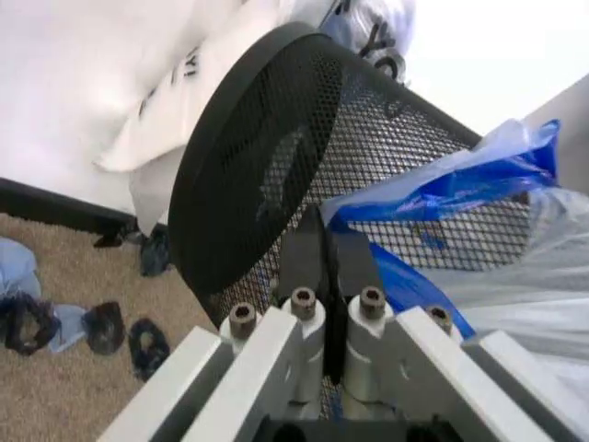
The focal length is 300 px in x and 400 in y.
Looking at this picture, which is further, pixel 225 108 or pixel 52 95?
pixel 52 95

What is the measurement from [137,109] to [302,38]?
0.772ft

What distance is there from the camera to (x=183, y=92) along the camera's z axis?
31.0 centimetres

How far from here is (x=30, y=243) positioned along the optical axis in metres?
0.398

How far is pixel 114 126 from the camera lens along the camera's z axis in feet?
1.176

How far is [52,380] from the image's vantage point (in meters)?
0.371

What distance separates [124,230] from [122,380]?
0.551ft

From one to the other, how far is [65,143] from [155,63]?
0.461 feet

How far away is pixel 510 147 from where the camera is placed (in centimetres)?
13.8

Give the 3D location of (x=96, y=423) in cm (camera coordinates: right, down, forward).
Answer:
(-25.9, 19.7, 39.0)

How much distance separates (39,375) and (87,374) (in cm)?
5.3

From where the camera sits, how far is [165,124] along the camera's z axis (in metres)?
0.313

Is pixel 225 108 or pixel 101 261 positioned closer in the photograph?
pixel 225 108

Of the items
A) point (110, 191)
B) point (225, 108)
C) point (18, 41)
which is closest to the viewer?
point (225, 108)

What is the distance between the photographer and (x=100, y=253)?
46.7cm

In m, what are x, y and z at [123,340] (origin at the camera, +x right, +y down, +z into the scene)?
(-0.256, 0.133, 0.450)

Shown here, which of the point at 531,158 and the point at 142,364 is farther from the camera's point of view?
the point at 142,364

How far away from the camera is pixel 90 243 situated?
1.504 ft

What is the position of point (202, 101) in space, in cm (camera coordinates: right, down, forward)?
(-8.8, -9.0, 29.5)

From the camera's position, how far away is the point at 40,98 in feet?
1.015

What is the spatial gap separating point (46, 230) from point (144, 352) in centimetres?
19.1

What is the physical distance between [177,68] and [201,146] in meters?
0.181

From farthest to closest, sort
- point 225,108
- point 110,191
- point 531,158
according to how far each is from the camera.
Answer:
point 110,191, point 225,108, point 531,158
